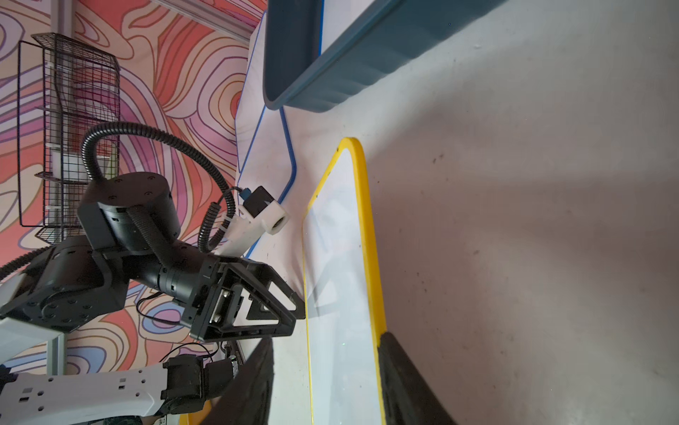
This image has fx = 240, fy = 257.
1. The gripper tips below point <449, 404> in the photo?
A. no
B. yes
A. no
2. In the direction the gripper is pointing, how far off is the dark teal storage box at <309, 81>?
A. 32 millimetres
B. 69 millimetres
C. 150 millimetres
C. 150 millimetres
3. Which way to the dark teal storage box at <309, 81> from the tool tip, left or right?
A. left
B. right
A. left
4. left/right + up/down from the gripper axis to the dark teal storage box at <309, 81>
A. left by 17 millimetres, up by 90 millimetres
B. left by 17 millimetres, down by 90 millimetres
A. left by 17 millimetres, up by 90 millimetres
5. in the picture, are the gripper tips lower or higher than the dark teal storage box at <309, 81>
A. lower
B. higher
A. lower
